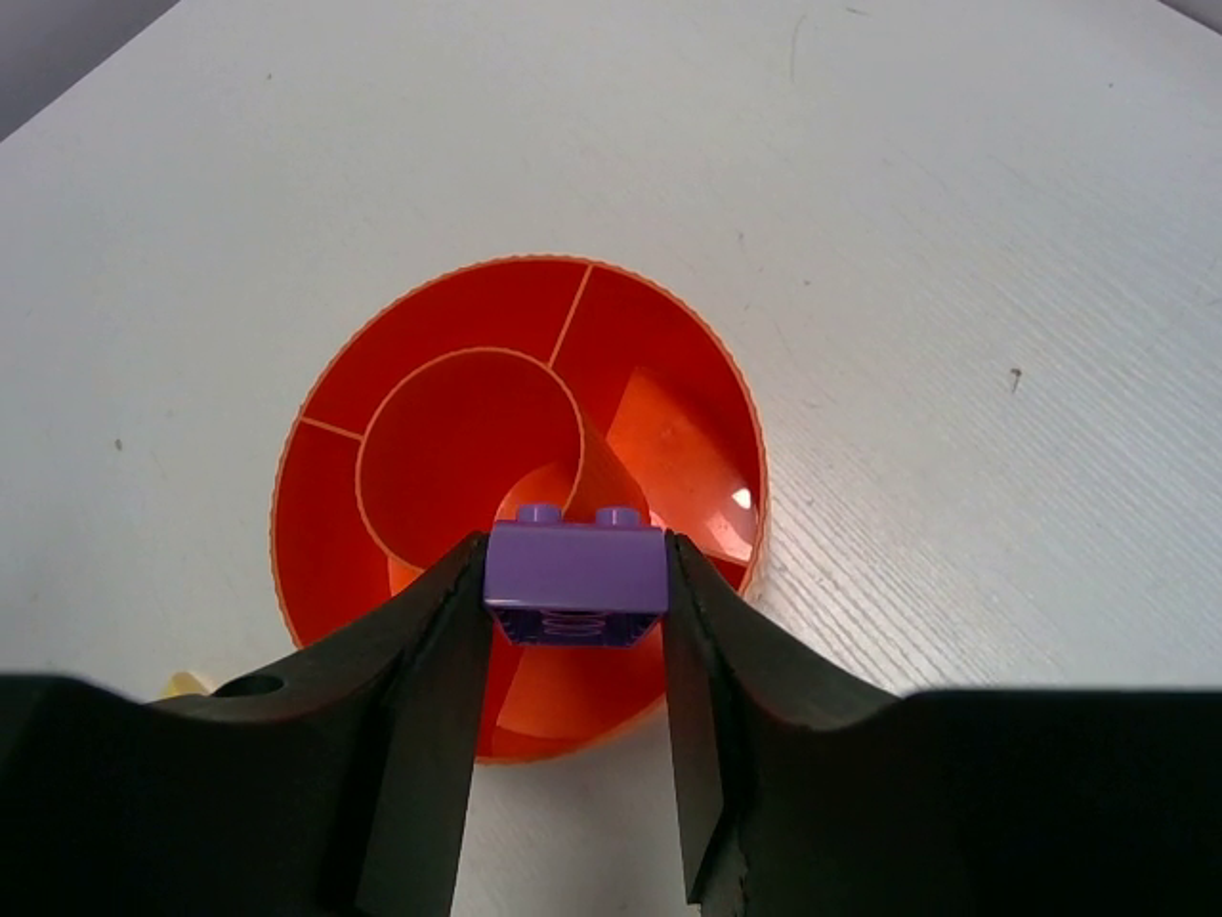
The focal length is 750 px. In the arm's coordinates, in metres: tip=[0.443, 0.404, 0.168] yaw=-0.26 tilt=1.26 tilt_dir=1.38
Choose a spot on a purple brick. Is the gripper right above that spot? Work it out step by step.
Purple brick: pixel (577, 570)
Going straight down, the gripper lands at: (579, 553)
Gap right in the picture ~ 0.004 m
Gap up in the picture ~ -0.008 m
Picture right, in the arm's axes = (cos(yaw), sin(yaw)) = (cos(-0.26), sin(-0.26)) = (0.966, -0.257)
Picture up, in the arm's axes = (-sin(yaw), cos(yaw)) = (0.257, 0.966)
Move = gap right * picture right + gap up * picture up = 0.004 * (0.966, -0.257) + (-0.008) * (0.257, 0.966) = (0.002, -0.009) m
New position = tip + move = (0.443, 0.404) + (0.002, -0.009) = (0.445, 0.395) m
Distance to move = sqrt(0.002**2 + (-0.009)**2) = 0.009 m
Lined up (within 0.02 m)? 0.009 < 0.02, so yes
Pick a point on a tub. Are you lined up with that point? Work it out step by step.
Tub: pixel (306, 516)
Going straight down, the gripper lands at: (579, 553)
Gap right in the picture ~ -0.106 m
Gap up in the picture ~ 0.032 m
Picture right, in the arm's axes = (cos(yaw), sin(yaw)) = (cos(-0.26), sin(-0.26)) = (0.966, -0.257)
Picture up, in the arm's axes = (-sin(yaw), cos(yaw)) = (0.257, 0.966)
Move = gap right * picture right + gap up * picture up = -0.106 * (0.966, -0.257) + 0.032 * (0.257, 0.966) = (-0.094, 0.058) m
New position = tip + move = (0.443, 0.404) + (-0.094, 0.058) = (0.349, 0.462) m
Distance to move = sqrt((-0.094)**2 + 0.058**2) = 0.110 m
Lined up (within 0.02 m)? 0.110 >= 0.02, so no
